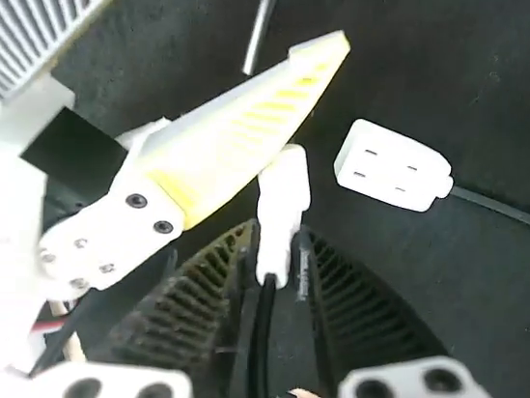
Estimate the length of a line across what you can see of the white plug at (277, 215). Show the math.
True size ≈ 1.4 cm
Endpoints: (257, 215), (301, 216)
Size in the image = √((301 - 257)² + (216 - 215)²) = 44 px
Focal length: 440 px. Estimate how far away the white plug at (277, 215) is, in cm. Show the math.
Depth = focal length · true size / size in the image = 440 · 1.4 / 44 = 14.0 cm
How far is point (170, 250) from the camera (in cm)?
24.2
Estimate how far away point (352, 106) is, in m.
0.209
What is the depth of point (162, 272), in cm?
24.7
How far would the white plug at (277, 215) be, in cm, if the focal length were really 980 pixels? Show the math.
Depth = focal length · true size / size in the image = 980 · 1.4 / 44 = 31.2 cm
